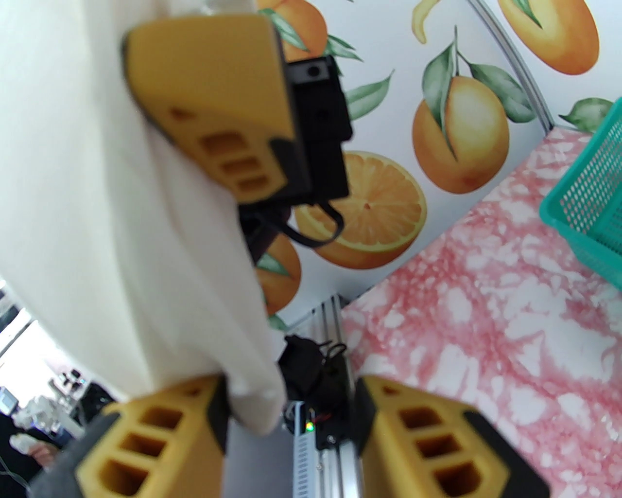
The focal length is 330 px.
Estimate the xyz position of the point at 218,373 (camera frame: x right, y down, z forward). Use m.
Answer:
(-0.021, 0.040, 0.085)

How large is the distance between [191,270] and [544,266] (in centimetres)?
49.8

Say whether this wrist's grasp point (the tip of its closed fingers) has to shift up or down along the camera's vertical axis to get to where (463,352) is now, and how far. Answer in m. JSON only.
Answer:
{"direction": "down", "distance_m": 0.117}

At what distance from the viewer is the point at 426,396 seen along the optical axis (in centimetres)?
7.0

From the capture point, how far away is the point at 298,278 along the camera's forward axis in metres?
0.776

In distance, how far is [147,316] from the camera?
0.212ft

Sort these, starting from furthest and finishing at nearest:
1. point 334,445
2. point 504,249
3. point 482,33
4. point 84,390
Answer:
point 84,390 > point 482,33 > point 504,249 > point 334,445

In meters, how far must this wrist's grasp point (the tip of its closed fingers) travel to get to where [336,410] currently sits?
0.442

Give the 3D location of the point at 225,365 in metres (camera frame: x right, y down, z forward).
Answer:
(-0.018, 0.035, 0.080)

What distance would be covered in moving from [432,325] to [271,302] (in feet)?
1.414

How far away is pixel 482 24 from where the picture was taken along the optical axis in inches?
20.84

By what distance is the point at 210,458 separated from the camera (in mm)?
67

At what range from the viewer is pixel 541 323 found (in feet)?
1.014

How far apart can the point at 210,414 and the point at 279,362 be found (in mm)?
385

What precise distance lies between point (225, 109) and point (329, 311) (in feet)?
2.366

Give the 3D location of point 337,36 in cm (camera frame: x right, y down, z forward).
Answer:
(9.5, -41.1, 57.4)

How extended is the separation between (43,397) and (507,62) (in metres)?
1.620

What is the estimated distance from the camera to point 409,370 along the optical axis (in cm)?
43.5

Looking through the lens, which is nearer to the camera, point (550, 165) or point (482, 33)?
point (550, 165)

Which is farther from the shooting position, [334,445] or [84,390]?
[84,390]

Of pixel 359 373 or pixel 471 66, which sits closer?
pixel 359 373

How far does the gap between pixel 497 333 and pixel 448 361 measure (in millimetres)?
82

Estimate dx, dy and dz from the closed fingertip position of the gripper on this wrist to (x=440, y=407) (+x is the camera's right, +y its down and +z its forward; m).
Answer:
(0.034, -0.007, -0.026)

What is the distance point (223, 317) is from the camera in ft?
0.246

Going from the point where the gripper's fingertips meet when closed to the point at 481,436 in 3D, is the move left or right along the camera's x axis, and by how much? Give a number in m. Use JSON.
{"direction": "right", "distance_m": 0.038}

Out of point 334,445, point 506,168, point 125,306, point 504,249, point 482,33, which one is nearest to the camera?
point 125,306

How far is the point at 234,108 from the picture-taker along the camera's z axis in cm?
6.1
